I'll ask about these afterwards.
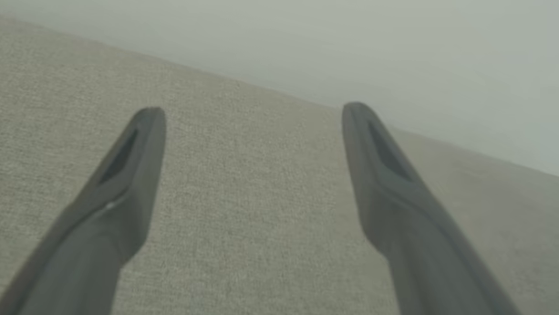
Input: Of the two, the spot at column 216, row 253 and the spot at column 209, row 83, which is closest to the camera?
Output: the spot at column 216, row 253
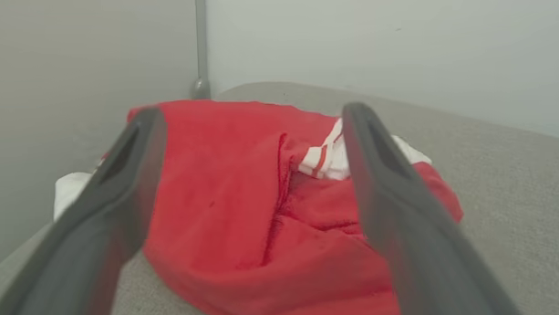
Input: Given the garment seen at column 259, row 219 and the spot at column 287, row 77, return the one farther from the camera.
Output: the spot at column 287, row 77
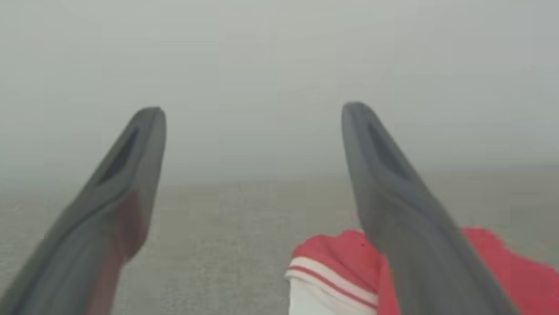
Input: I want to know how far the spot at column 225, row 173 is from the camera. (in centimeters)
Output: 61.9 centimeters
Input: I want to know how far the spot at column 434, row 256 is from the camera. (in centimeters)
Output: 6.8 centimeters
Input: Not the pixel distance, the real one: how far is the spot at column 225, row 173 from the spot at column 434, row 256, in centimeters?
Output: 55.9 centimeters
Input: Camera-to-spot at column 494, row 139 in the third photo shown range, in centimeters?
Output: 69.4 centimeters
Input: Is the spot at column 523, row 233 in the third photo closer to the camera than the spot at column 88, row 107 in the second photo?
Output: yes
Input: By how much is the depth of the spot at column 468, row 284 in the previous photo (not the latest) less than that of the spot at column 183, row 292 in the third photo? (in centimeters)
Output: 26.0 centimeters
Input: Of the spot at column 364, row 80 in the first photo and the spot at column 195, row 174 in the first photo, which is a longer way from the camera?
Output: the spot at column 364, row 80 in the first photo
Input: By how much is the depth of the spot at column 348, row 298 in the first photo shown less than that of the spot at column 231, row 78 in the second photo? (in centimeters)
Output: 52.7 centimeters
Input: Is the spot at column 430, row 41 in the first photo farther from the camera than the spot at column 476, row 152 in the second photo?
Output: yes
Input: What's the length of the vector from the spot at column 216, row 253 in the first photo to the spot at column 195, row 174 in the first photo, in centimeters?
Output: 6.6 centimeters
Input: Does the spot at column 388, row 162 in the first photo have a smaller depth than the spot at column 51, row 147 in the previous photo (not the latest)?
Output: yes
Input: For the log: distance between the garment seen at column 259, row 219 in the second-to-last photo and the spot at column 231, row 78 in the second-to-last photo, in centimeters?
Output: 56.9 centimeters
